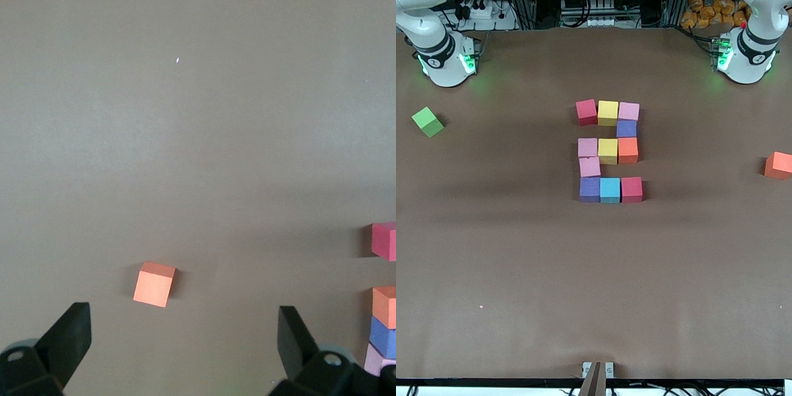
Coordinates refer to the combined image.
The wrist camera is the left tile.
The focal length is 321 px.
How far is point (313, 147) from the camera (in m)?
0.617
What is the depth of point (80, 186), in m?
0.627
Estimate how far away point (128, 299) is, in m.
0.659
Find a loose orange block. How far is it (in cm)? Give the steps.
Location: (153, 285)
Edges: (149, 303), (159, 263)
Size in the image = sqrt((159 - 149)^2 + (303 - 263)^2) = 41 px
True size: about 7.8 cm
Distance from the camera = focal length * true size / size in the image = 321 * 7.8 / 41 = 61.1 cm
